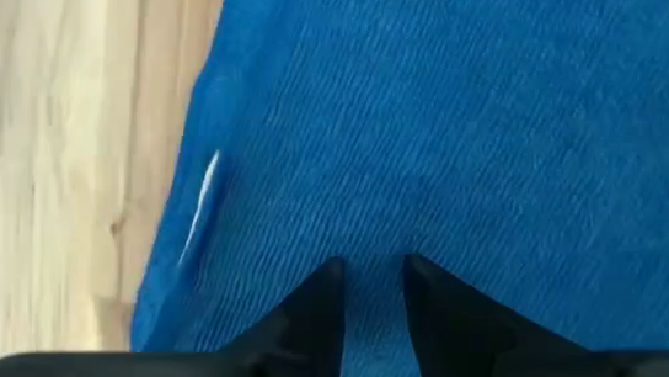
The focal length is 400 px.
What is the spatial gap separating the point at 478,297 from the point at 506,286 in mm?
35

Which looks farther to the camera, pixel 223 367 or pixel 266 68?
pixel 266 68

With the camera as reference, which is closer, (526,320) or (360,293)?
(526,320)

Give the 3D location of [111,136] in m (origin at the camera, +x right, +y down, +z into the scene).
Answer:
(-0.068, -0.016, 0.121)

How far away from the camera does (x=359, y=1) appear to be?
0.347ft

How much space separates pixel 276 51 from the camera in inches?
4.32

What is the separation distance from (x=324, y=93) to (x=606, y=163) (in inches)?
2.95

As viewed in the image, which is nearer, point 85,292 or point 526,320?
point 526,320

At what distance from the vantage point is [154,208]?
12.0cm

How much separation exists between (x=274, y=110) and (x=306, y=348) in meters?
0.071

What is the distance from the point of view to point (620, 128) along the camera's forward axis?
0.099m

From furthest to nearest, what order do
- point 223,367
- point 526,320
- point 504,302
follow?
point 504,302, point 526,320, point 223,367

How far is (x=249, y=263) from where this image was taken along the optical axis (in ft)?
0.381

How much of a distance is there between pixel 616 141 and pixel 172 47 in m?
0.122

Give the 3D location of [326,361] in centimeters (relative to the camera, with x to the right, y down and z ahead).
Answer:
(-0.1, 3.0, 6.7)

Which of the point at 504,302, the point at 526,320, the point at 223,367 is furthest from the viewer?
the point at 504,302

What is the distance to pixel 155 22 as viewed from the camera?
0.116 m

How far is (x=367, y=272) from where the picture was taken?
0.111 m

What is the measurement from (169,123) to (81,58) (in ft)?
0.111

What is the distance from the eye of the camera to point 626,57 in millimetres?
98

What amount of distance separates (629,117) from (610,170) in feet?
0.044

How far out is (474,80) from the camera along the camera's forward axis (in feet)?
0.340

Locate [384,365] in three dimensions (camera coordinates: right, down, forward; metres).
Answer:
(0.014, 0.051, 0.112)
